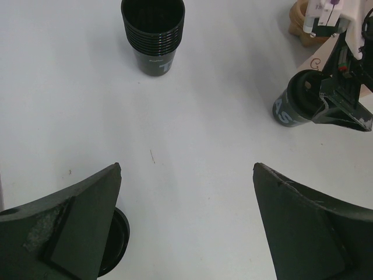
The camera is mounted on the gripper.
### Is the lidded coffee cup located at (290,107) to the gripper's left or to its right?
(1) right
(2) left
1

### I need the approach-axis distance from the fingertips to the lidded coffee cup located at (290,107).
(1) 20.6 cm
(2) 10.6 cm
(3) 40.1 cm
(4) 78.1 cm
1

